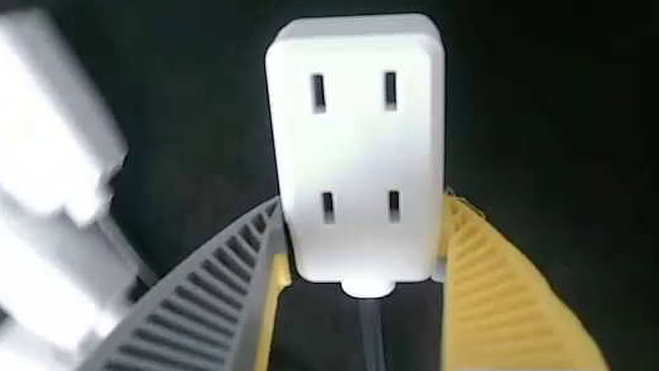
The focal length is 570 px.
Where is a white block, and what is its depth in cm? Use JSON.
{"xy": [355, 84], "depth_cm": 10.6}
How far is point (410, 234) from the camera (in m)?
0.117
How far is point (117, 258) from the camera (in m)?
0.187
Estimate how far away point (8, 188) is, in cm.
17.1
